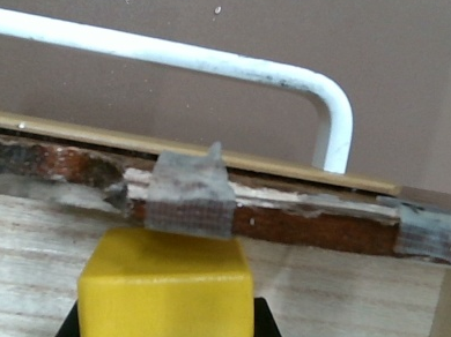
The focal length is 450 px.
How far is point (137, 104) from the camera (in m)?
0.28
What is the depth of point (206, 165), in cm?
10.8
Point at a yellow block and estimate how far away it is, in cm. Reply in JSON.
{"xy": [164, 298], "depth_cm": 12.2}
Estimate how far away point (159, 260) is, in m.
0.13
